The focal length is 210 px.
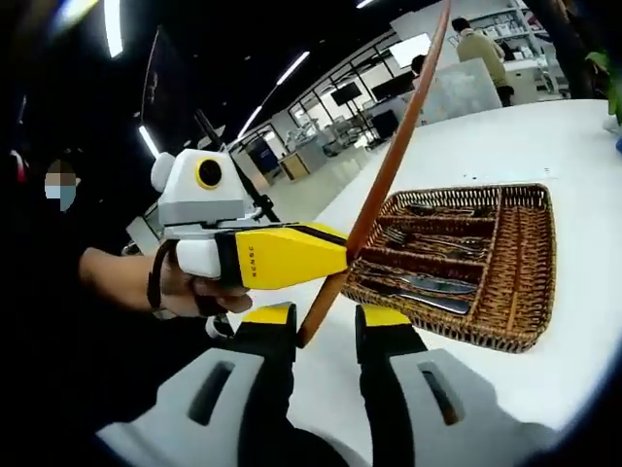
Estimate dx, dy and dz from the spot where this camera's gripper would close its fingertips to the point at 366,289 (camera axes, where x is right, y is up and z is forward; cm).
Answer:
(6.6, -7.1, 20.6)

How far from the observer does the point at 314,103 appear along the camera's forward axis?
563.3 cm

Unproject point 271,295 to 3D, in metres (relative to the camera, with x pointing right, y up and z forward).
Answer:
(-0.129, -0.203, 0.490)

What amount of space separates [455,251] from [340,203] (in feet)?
1.552

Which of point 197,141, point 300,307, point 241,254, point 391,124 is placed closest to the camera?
point 241,254

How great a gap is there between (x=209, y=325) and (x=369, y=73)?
626.6 cm

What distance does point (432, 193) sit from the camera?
376 mm

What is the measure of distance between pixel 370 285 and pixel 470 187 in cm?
25.8

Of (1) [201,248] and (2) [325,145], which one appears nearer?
(1) [201,248]

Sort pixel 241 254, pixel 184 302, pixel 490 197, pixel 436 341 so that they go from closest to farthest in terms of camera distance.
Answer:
pixel 241 254, pixel 184 302, pixel 436 341, pixel 490 197

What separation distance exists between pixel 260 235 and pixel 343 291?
0.296 m

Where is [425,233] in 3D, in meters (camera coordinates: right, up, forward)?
(0.192, -0.033, 0.349)

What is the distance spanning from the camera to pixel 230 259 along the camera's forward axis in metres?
0.092

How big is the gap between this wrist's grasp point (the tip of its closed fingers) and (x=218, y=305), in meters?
0.115

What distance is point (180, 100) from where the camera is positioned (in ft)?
9.021

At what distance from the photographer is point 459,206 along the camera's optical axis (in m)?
0.341

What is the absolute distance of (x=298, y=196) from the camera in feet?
14.664

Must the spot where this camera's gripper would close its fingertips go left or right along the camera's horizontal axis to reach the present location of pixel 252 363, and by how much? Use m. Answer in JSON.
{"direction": "left", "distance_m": 0.035}

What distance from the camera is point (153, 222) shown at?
5.141 meters

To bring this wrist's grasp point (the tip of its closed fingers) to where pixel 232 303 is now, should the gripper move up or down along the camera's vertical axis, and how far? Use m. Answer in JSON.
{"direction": "down", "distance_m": 0.021}

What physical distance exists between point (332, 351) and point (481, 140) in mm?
700

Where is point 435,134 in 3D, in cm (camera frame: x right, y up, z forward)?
(49.2, 35.3, 74.0)

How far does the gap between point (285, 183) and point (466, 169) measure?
249.52 inches

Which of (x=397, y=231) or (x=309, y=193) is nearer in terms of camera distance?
(x=397, y=231)

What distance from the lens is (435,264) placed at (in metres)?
0.255

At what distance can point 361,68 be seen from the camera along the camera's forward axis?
4.651 metres
